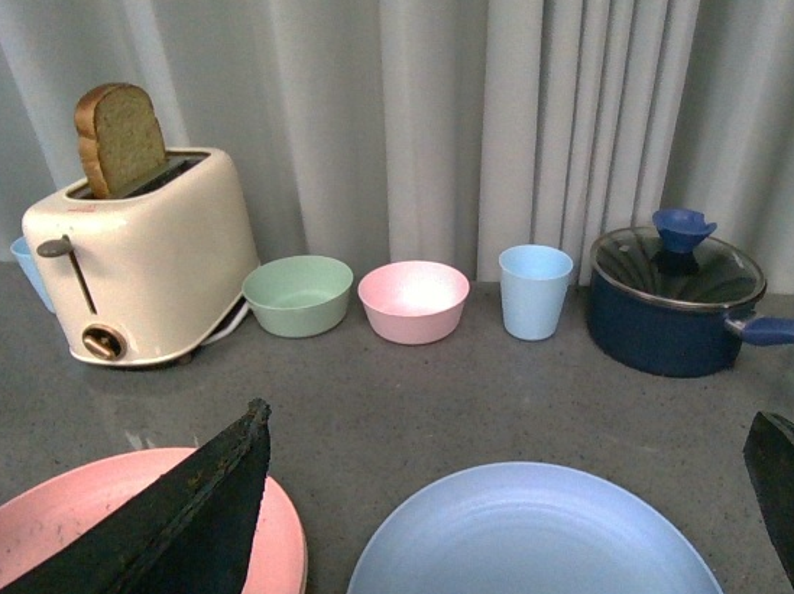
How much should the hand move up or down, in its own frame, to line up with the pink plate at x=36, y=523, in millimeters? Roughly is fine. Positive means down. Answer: 250
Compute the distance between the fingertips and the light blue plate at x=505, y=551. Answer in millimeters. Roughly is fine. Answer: 321
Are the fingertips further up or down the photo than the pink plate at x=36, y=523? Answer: up
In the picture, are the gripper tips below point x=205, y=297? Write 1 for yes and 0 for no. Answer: 1
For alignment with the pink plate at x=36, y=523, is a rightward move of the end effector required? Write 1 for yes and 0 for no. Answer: 0
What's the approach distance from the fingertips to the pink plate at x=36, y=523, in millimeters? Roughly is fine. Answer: 177
